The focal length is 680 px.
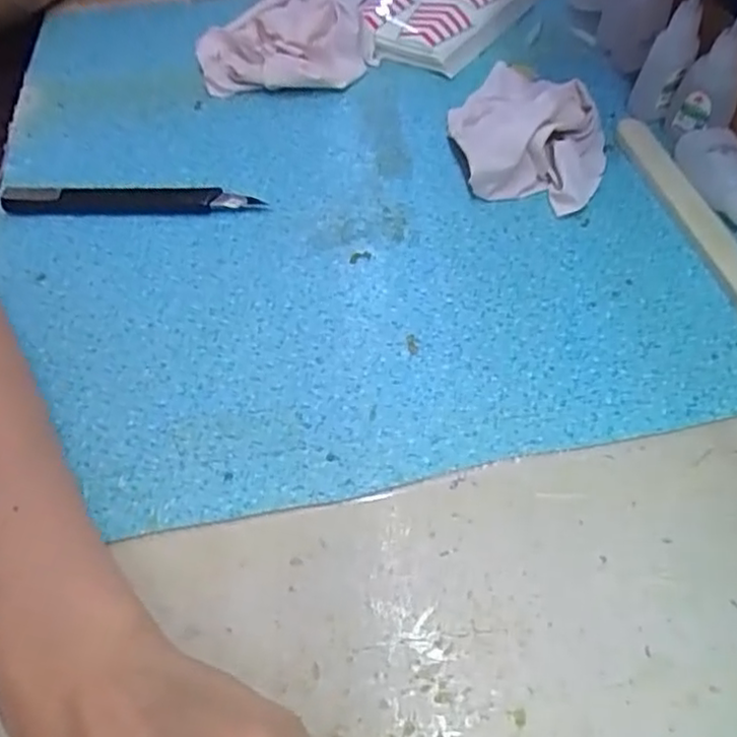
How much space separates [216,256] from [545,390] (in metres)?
0.19

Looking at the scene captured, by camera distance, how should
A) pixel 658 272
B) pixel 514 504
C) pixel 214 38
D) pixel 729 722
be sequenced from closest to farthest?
pixel 729 722 → pixel 514 504 → pixel 658 272 → pixel 214 38

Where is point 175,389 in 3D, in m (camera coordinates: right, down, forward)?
(-0.090, 0.010, 0.324)

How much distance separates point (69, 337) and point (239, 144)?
16.2 centimetres

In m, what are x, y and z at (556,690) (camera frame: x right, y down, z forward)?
(0.067, 0.115, 0.238)

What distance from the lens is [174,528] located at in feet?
0.93

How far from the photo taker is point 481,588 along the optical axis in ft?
0.85

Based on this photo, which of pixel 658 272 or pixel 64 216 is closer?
pixel 658 272

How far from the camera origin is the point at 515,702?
0.24 metres

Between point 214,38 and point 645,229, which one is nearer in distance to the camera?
point 645,229

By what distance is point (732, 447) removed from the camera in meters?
0.29

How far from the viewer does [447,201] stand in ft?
1.26

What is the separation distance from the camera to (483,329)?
33.2 cm

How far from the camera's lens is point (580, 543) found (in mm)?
267

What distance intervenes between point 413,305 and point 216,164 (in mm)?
163

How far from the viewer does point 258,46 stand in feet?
1.46

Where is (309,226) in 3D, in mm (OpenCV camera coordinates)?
(-33, -78, 379)

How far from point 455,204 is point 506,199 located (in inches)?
1.13

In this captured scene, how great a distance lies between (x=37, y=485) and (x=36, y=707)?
75 millimetres

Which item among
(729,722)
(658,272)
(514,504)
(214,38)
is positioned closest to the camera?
(729,722)

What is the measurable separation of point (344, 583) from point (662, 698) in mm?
122

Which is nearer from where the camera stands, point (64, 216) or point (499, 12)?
point (64, 216)

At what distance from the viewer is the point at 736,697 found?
232mm
